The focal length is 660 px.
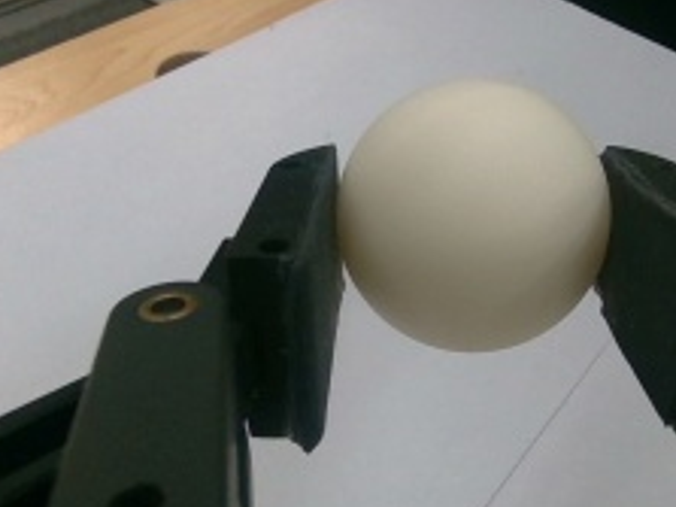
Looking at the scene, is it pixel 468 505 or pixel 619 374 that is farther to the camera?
pixel 619 374

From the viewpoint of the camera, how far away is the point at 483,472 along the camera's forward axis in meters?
0.25

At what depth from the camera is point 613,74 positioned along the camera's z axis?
0.44 m

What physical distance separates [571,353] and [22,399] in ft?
0.74

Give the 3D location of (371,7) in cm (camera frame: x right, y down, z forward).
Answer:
(2.6, -18.0, 48.5)

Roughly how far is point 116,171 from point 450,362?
0.20 m

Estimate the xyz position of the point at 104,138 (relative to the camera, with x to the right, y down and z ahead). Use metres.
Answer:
(-0.125, -0.063, 0.377)

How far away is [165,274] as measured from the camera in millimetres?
312

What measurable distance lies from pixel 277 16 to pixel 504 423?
14.62 inches

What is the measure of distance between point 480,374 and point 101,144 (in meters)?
0.24

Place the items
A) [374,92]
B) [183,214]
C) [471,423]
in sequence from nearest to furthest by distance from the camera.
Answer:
1. [471,423]
2. [183,214]
3. [374,92]

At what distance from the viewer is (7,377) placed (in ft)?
0.91

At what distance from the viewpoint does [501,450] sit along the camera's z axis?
254 millimetres

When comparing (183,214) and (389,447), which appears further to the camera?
(183,214)

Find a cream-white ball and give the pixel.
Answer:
(474, 214)

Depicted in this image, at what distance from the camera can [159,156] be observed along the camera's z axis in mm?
368

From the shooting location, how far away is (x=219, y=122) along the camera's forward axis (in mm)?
388

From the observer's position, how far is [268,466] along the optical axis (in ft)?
0.82
